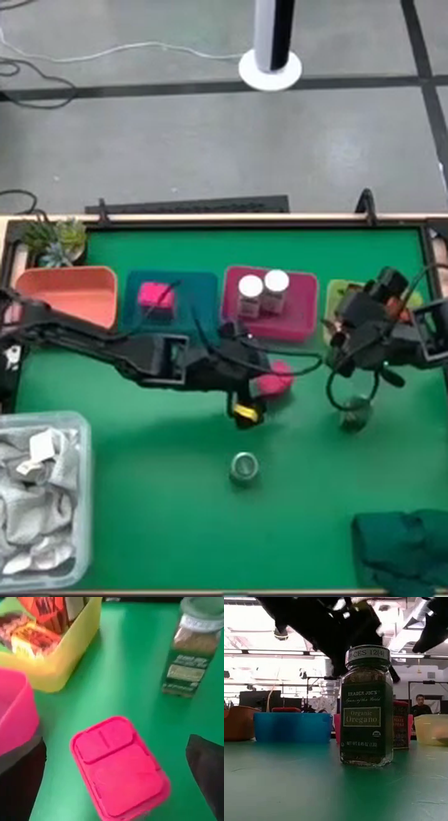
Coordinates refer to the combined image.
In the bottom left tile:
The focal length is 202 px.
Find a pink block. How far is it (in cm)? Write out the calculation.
Location: (118, 768)
Edges: (86, 784), (152, 754)
Span in pixels = √((152 - 86)² + (784 - 754)²) = 72 px
Actual span ≈ 4.7 cm
Distance from the camera = focal length × actual span / span in pixels = 202 × 4.7 / 72 = 13.2 cm
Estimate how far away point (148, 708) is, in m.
0.256
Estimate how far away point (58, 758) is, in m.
0.228
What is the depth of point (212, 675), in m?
0.279
